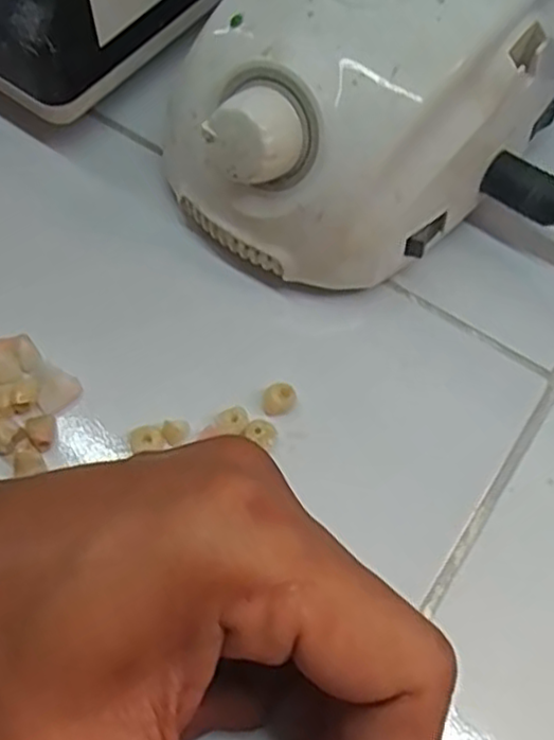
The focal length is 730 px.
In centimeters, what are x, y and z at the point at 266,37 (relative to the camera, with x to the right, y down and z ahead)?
(-0.3, -10.3, 21.7)

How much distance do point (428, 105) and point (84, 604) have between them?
0.16 metres

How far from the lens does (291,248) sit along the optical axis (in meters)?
0.24

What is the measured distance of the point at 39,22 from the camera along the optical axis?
0.771 ft

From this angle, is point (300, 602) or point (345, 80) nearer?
point (300, 602)

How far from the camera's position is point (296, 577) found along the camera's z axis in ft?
0.48

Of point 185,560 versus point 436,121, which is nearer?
point 185,560

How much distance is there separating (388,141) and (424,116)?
13mm

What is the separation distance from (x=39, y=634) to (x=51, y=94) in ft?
0.63

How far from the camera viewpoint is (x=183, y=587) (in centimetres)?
14.3

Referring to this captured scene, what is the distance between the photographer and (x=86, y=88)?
26.3 centimetres

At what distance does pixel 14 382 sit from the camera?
0.24 metres

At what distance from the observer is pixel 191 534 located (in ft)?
0.47

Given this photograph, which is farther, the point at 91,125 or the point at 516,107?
the point at 91,125

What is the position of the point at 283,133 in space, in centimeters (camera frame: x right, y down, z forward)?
(0.2, -7.1, 21.3)

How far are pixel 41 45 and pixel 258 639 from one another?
0.20 m

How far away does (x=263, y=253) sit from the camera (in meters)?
0.25

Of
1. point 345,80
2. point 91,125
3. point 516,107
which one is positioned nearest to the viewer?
point 345,80

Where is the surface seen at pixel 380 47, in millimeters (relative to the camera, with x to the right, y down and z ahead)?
(31, -96, 211)

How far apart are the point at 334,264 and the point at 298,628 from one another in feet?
0.42

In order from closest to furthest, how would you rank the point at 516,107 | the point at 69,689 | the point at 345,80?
the point at 69,689 < the point at 345,80 < the point at 516,107

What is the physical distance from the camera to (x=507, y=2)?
0.719 feet

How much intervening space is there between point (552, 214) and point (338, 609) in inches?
6.25
